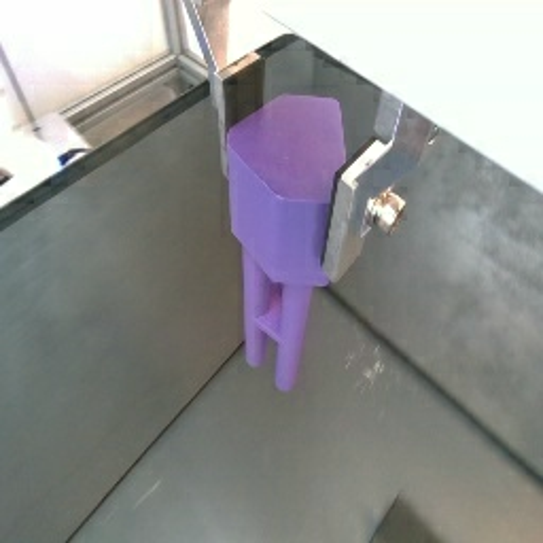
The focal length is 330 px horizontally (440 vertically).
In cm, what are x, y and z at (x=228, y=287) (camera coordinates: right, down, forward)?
(-4.4, 1.2, 39.9)

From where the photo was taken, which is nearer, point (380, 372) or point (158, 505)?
point (158, 505)

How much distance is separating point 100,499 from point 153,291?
0.162 meters

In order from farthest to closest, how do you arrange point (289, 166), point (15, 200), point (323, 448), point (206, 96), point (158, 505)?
point (206, 96)
point (323, 448)
point (158, 505)
point (15, 200)
point (289, 166)

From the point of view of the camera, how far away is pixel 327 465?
0.347 metres

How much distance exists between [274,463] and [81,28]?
0.776 meters

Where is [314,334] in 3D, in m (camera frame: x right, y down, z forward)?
(0.063, 0.058, 0.423)

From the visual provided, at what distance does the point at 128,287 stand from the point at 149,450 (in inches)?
5.30

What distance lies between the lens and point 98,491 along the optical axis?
324mm

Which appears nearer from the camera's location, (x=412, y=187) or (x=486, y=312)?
(x=486, y=312)

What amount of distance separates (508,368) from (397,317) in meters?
0.115

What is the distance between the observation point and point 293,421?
0.370 metres

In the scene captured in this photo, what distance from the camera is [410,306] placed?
0.395m

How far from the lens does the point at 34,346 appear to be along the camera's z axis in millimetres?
296

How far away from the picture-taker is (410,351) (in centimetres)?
39.2

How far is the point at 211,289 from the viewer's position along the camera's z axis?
387 mm

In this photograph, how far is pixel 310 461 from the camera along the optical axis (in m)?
0.349

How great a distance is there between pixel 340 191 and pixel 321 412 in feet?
0.984

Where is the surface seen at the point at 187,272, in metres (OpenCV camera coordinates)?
(-0.087, -0.001, 0.372)

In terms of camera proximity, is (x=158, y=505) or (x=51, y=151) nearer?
(x=158, y=505)

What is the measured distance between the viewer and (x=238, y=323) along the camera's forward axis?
1.335 feet

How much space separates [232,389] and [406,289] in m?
0.226

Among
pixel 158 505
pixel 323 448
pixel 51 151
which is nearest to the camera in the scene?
pixel 158 505
